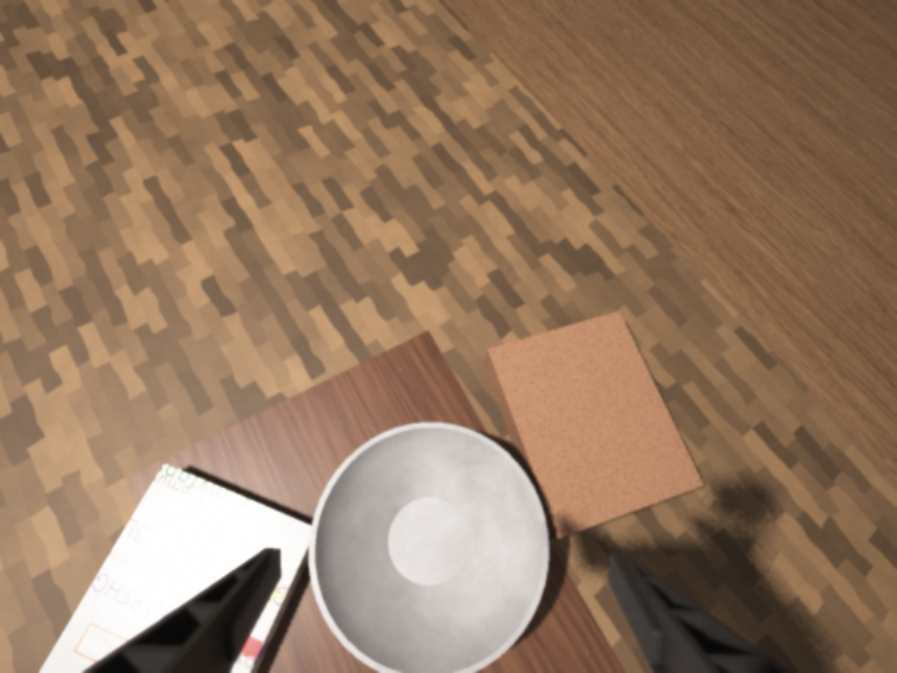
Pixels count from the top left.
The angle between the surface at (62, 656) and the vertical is 90°.
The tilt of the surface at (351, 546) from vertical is 42°.
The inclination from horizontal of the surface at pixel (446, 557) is 0°.
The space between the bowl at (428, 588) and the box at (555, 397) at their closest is 22 mm.
